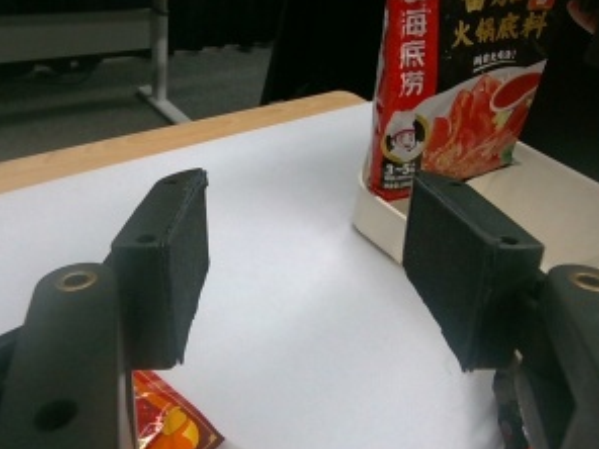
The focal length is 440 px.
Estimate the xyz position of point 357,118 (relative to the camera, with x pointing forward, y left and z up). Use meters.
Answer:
(0.609, -0.079, 0.146)

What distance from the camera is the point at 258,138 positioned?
19.90 inches

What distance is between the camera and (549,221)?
39.8cm

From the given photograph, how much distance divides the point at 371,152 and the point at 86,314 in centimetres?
31.0

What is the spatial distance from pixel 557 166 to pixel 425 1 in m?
0.194

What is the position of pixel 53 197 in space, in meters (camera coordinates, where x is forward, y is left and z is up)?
(0.359, 0.206, 0.023)

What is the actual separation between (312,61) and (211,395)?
1.453 meters

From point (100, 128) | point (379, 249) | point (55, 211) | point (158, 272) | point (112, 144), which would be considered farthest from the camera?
point (100, 128)

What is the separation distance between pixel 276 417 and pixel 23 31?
1656 millimetres

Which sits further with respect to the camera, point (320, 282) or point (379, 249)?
point (379, 249)

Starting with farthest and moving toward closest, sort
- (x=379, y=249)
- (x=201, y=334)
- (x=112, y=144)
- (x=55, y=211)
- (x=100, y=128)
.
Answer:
(x=100, y=128) → (x=112, y=144) → (x=379, y=249) → (x=55, y=211) → (x=201, y=334)

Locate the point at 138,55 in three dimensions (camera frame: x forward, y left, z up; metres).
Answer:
(2.222, 0.829, 0.870)

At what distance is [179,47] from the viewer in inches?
91.21

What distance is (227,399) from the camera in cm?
25.6

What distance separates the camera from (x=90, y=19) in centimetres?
153.2

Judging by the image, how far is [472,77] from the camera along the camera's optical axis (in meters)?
0.338

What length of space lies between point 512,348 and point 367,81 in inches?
59.03

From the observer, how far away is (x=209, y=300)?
1.018 feet

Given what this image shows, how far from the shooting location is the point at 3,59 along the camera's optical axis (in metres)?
1.428

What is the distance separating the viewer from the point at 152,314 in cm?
7.9

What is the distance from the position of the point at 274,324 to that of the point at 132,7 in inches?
82.35

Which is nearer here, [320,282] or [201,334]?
[201,334]
